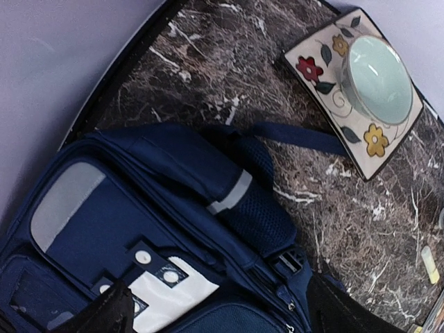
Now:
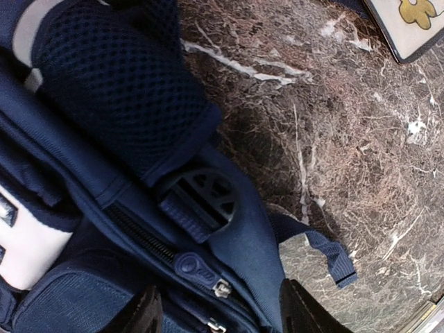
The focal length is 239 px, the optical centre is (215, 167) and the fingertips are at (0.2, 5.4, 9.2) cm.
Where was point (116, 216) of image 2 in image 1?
[252, 272]
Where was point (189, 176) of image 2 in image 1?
[288, 251]
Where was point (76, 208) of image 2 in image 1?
[225, 273]
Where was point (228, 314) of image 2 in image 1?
[292, 322]
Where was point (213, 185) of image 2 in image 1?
[296, 254]
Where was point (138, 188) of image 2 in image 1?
[262, 259]
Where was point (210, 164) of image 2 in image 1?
[294, 246]
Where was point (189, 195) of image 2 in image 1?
[286, 260]
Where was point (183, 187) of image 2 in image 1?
[284, 256]
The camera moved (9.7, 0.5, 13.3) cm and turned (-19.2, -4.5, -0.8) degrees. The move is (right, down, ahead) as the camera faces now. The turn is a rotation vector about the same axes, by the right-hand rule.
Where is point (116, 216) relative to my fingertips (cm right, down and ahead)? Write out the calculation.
Match in image 1: (252, 272)
Lens distortion: too large to triangulate
Depth by eye ≈ 10.0 cm
Right of the camera ≈ -4.5 cm
Down from the camera ≈ 2.2 cm
Offset = (right, down, depth) - fingertips = (-4.5, 2.2, 10.0) - (0.2, 5.4, 9.2) = (-4.7, -3.2, 0.8) cm
Between the fingers? no
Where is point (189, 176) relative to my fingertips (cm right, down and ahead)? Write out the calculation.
Match in image 1: (288, 251)
Lens distortion: too large to triangulate
Depth by eye ≈ 9.0 cm
Right of the camera = (x - centre x) · depth / focal length = (189 - 215) · 9.0 / 239 = -1.0 cm
Down from the camera = (y - centre y) · depth / focal length = (176 - 167) · 9.0 / 239 = 0.3 cm
Offset = (right, down, depth) - fingertips = (-1.0, 0.3, 9.0) - (0.2, 5.4, 9.2) = (-1.2, -5.1, -0.2) cm
Between the fingers? no
